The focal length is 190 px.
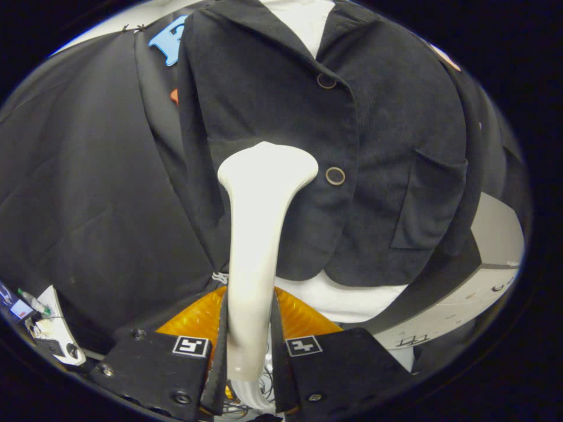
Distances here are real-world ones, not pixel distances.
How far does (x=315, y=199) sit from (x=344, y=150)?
0.074 m

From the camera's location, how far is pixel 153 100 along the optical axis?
1.793 ft

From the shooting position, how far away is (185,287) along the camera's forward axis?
1121 mm

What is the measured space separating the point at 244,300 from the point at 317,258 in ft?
0.535

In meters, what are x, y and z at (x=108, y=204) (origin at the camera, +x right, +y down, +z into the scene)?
(-0.732, -0.035, 0.555)

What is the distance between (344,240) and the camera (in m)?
0.239

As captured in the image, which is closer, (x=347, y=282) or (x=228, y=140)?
(x=228, y=140)

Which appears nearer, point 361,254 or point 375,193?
point 375,193

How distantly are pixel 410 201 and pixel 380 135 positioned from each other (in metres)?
0.092

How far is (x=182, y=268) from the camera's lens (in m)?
1.059

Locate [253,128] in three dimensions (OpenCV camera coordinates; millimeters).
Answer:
(-30, -113, 204)

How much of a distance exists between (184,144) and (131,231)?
73.7cm

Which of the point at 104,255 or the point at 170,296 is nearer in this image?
the point at 104,255

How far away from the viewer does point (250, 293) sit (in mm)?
109

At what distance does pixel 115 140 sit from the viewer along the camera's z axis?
0.494 meters

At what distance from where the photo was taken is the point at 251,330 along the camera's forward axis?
0.097 metres

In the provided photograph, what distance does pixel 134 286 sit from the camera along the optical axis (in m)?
0.763
